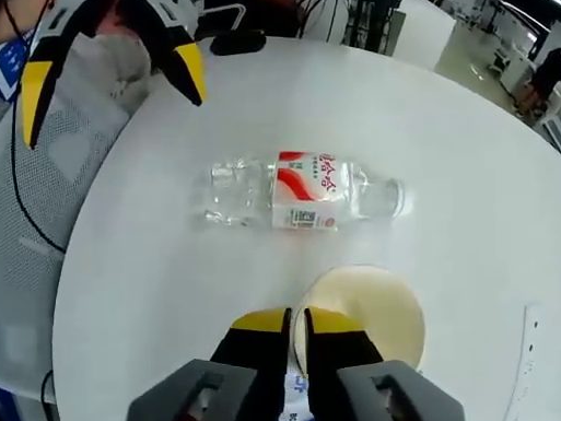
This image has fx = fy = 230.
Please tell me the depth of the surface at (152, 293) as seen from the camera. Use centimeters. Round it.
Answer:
Maybe 17 cm.
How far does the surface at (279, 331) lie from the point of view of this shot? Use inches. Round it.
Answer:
Estimated at 3 in.
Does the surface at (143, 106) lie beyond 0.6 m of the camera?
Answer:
Nope.
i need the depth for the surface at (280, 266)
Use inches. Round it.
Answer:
I'd estimate 7 in.
